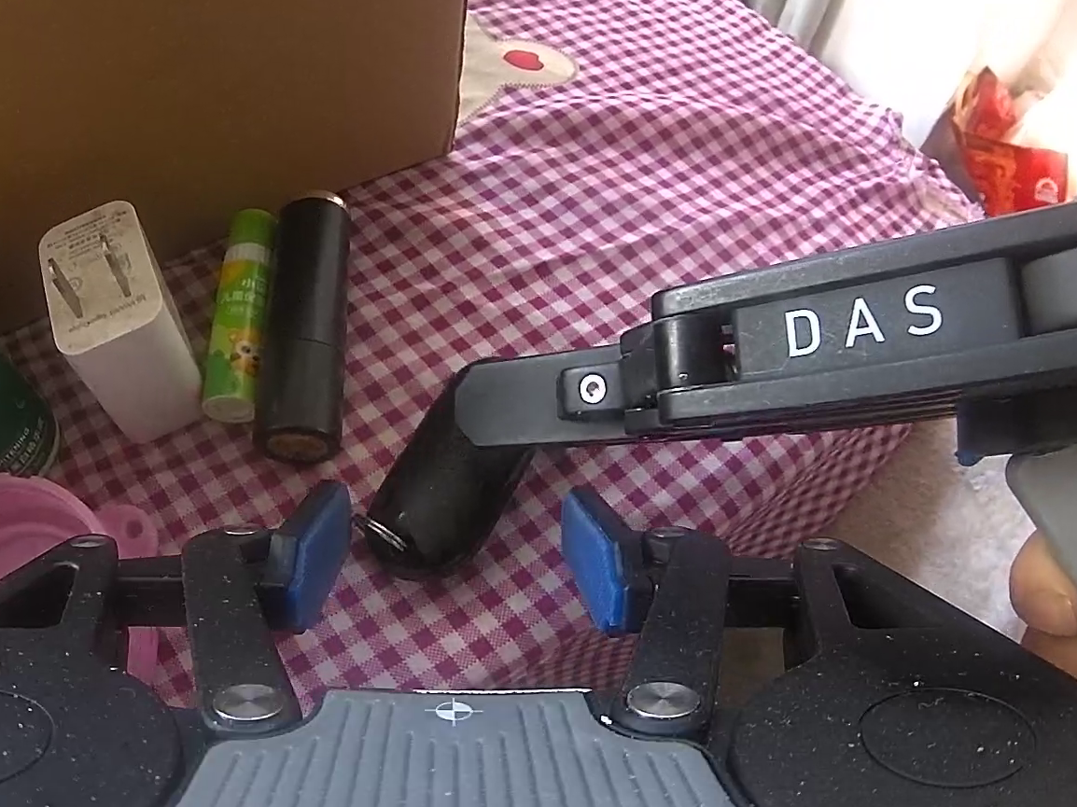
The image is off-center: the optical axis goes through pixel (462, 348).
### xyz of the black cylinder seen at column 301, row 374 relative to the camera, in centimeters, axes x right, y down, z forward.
(-3.8, 0.9, 16.6)

